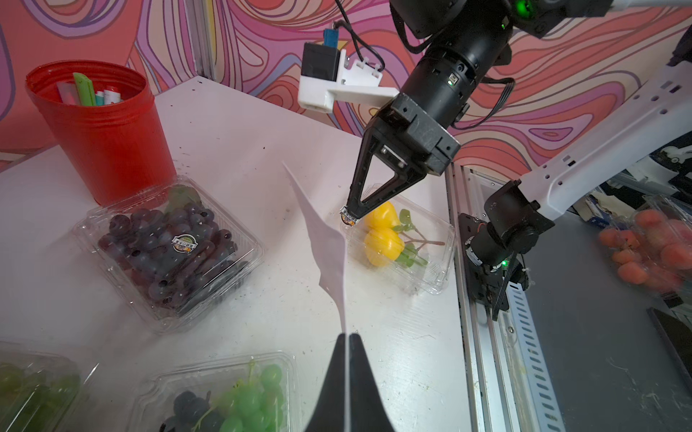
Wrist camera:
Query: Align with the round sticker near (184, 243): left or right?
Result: For the round sticker near (184, 243), it's left.
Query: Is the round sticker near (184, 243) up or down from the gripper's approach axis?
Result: You'd move down.
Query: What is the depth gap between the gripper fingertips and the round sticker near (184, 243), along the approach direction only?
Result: 0.169 m more.
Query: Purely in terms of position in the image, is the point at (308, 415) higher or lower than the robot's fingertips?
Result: In the image, the point at (308, 415) appears lower than the robot's fingertips.
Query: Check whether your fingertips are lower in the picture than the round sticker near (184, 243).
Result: Yes.
